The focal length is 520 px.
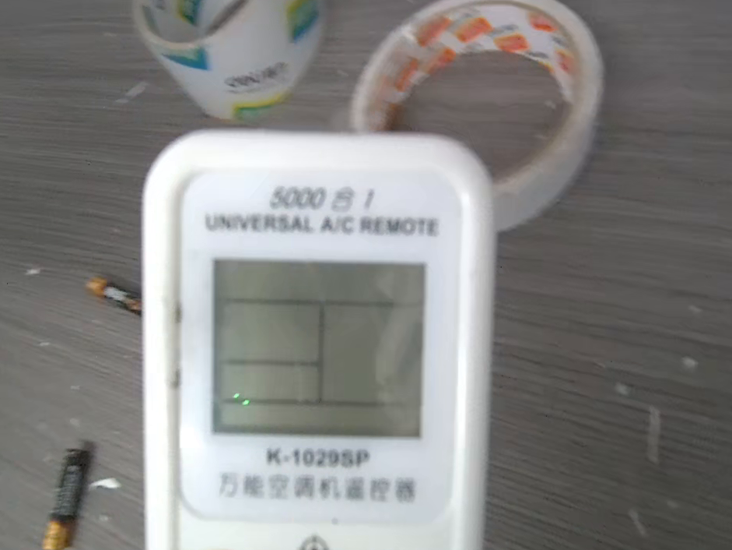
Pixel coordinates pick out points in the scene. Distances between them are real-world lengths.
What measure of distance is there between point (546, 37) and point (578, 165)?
0.051m

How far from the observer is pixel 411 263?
2.81 inches

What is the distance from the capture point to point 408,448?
0.070m

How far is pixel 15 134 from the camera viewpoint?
1.112 ft

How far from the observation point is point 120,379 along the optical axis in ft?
0.810

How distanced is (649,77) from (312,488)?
8.43 inches

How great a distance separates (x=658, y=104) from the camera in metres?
0.217

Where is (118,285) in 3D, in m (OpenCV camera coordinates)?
(-0.129, 0.006, 0.258)

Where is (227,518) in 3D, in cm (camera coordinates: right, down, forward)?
(-1.9, 3.2, 6.8)

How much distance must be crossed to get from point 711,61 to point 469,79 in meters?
0.087

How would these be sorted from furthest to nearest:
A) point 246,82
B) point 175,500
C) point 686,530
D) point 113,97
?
point 113,97 > point 246,82 > point 686,530 > point 175,500

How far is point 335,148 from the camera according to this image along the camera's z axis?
7.1 centimetres

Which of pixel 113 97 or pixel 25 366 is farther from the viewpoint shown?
pixel 113 97

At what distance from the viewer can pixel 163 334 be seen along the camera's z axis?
69 mm

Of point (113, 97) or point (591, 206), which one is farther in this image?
point (113, 97)

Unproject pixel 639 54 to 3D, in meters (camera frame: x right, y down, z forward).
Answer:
(0.105, -0.079, 0.226)

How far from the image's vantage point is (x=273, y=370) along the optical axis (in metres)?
0.069

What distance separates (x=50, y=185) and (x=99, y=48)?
93 millimetres

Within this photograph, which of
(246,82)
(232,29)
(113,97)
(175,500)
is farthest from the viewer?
(113,97)

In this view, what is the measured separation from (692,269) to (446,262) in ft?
0.513

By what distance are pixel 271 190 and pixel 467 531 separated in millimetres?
51

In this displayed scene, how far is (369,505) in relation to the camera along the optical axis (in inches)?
2.73

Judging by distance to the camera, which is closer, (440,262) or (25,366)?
(440,262)
